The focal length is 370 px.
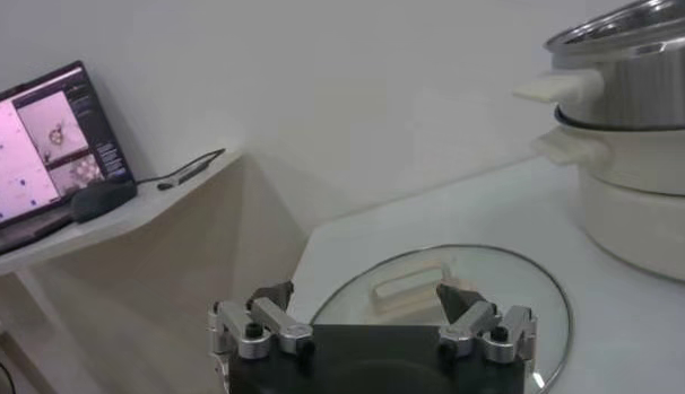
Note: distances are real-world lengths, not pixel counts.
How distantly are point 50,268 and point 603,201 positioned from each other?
3.752ft

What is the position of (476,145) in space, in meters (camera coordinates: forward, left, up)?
(0.683, -0.248, 0.096)

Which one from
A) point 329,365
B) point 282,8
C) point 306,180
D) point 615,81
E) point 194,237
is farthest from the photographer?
point 194,237

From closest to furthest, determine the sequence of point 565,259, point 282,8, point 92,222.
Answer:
point 565,259 < point 92,222 < point 282,8

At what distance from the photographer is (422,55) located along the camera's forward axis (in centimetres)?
65.1

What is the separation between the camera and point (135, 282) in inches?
35.74

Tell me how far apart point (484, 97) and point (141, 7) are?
0.646 meters

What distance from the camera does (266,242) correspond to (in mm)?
816

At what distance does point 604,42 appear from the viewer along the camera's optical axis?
0.892ft

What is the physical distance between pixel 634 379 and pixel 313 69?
0.618 meters

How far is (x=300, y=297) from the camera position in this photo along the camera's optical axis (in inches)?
21.13

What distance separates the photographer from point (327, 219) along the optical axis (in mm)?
775

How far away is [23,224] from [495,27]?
968 millimetres

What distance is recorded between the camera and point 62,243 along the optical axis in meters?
0.462

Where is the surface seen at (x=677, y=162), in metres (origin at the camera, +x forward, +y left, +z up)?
(0.267, -0.249, 0.026)

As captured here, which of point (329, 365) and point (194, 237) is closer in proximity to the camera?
point (329, 365)

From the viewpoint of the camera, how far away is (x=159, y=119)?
75.6 cm

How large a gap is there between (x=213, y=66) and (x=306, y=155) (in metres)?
0.241

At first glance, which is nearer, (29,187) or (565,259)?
(565,259)

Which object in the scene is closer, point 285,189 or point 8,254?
point 8,254

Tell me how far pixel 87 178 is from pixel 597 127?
0.878m

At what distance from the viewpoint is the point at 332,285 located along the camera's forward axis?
532 millimetres

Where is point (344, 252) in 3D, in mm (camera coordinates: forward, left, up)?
(613, -3, -91)
